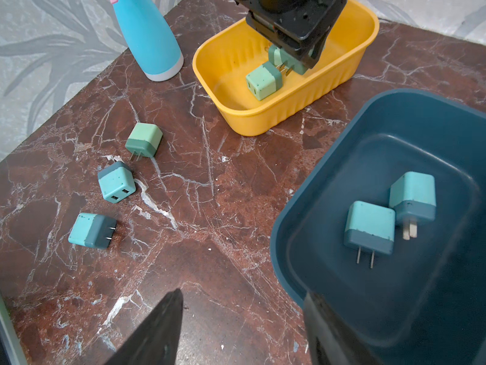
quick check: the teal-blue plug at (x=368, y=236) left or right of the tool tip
It's right for the teal-blue plug at (x=368, y=236).
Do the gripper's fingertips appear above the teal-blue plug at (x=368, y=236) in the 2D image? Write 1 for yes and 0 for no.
0.
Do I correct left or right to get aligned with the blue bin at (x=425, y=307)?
Right, no doubt.
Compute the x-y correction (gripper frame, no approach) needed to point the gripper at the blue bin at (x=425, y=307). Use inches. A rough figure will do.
The in-plane displacement from the gripper axis to the blue bin at (x=425, y=307) amounts to 7 in to the right and 4 in down.
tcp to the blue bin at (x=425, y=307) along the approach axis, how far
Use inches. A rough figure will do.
That'd be 3 in.
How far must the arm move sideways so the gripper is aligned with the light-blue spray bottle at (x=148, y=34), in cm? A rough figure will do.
That's 16 cm to the left.
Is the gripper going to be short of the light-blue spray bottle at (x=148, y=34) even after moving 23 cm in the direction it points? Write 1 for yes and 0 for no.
1
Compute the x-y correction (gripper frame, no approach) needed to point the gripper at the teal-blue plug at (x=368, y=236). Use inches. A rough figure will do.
It's 5 in to the right and 2 in down in the gripper's frame.
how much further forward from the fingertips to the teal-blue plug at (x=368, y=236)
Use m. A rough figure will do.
I'd say 0.10 m.
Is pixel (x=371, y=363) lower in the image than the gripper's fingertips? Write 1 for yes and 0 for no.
1.
